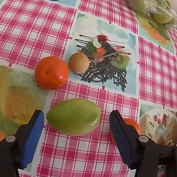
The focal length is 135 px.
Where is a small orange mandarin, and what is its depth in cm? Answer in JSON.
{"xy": [51, 72], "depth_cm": 13.5}
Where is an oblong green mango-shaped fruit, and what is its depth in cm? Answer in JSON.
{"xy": [74, 119], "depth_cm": 12.1}
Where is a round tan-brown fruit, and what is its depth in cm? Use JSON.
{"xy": [79, 63], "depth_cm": 15.8}
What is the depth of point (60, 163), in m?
0.13
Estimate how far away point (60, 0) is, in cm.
20.9
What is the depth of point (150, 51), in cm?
22.9
